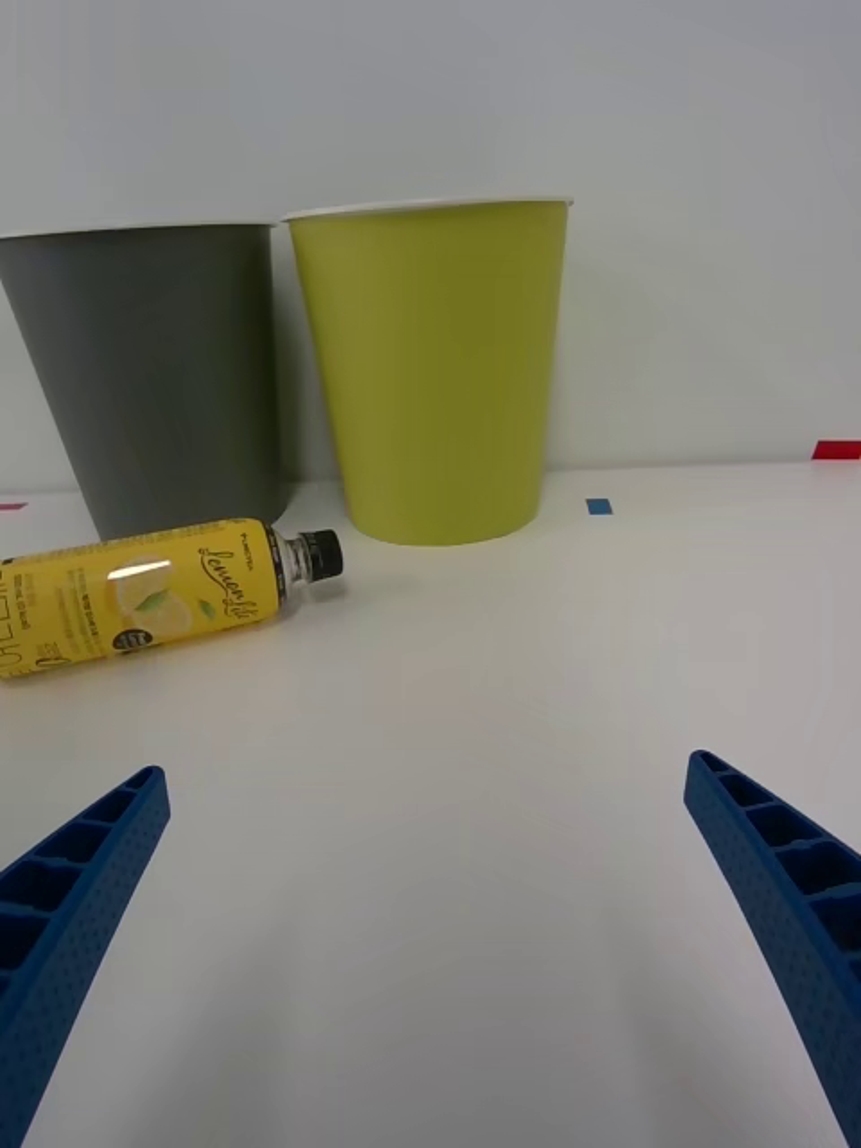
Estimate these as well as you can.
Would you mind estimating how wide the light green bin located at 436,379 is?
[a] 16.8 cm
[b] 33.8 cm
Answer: [a]
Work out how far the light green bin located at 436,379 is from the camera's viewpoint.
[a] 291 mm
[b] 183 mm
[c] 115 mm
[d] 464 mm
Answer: [d]
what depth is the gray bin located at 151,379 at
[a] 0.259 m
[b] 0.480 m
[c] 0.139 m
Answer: [b]
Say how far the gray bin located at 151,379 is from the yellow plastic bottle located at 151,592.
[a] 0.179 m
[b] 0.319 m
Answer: [a]
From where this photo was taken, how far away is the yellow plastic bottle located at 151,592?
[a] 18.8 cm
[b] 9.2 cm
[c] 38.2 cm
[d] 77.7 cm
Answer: [c]
